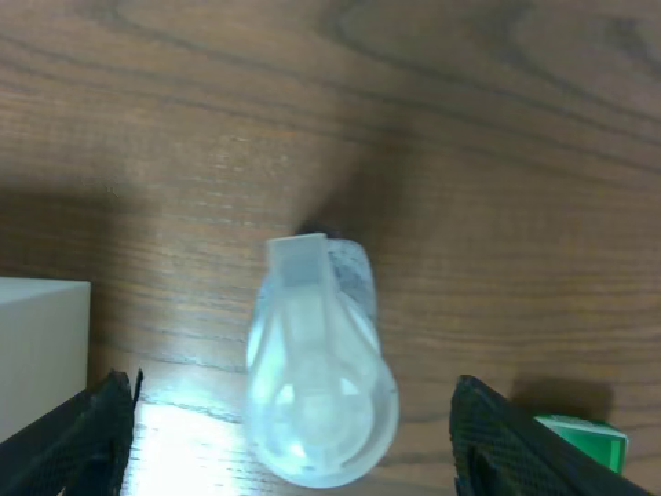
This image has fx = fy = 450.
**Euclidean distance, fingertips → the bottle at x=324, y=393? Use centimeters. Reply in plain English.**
The straight-line distance between the gripper tips and the bottle at x=324, y=393 is 0.9 centimeters.

